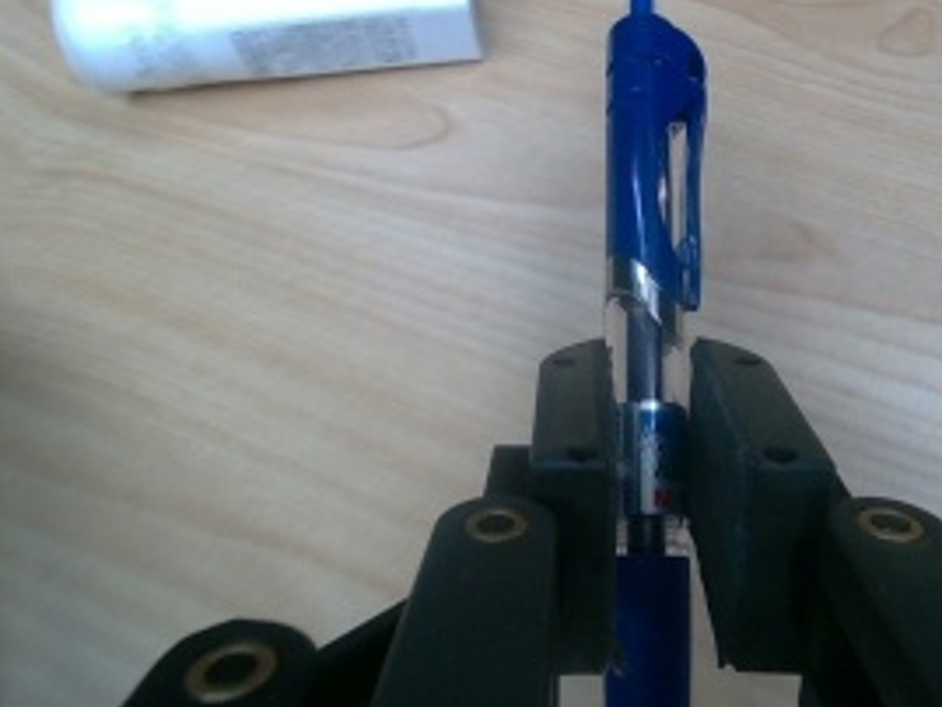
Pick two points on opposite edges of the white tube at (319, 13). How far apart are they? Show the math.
Physical size ≈ 9.1 cm
Edges: (56, 36), (474, 1)
Size in the image = √((474 − 56)² + (36 − 1)²) = 419 px
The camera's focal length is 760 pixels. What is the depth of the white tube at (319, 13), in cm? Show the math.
Depth = focal length × physical size ÷ size in the image = 760 × 9.1 ÷ 419 = 16.5 cm
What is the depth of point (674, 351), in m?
0.106
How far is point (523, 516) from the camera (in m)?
0.074
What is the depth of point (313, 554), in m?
0.144
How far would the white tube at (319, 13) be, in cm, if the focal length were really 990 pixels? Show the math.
Depth = focal length × physical size ÷ size in the image = 990 × 9.1 ÷ 419 = 21.5 cm
